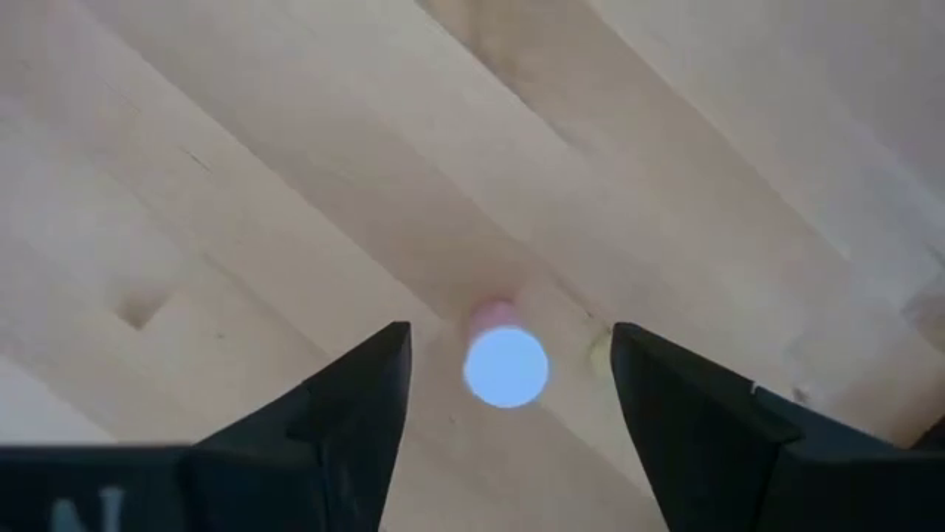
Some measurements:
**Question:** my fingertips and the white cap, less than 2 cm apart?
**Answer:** No

